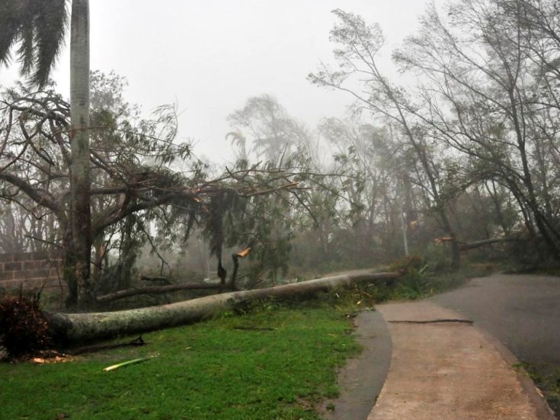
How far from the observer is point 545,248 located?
12.9 m

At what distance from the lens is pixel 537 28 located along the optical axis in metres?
10.6

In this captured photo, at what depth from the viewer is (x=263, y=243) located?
10.7m

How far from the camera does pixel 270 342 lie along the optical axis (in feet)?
18.8

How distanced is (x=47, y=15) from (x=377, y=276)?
9.35 m

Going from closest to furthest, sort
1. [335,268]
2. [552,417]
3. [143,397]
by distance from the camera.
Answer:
[552,417] → [143,397] → [335,268]

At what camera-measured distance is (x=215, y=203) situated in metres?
10.5

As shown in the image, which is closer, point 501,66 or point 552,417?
point 552,417

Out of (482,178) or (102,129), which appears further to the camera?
(482,178)

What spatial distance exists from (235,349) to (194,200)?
509 centimetres

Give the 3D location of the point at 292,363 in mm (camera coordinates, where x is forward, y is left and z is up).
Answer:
(4663, -128, -1492)

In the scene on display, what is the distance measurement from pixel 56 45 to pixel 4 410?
9.11 meters

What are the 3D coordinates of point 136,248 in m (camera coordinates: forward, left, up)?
(10.67, 3.17, -0.86)

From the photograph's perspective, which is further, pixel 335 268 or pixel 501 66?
pixel 335 268

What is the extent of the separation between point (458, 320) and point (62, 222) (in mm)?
7702

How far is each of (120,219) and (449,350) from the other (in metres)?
7.16

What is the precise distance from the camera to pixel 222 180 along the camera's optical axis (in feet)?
34.5

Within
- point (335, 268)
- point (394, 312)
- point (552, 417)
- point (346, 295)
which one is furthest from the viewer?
point (335, 268)

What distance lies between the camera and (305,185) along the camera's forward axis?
11207mm

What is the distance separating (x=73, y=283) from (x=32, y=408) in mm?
5516

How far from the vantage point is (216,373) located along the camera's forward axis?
437 cm

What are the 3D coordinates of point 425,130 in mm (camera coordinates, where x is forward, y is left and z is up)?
(14792, -4534, 2465)

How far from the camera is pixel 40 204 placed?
29.1 feet
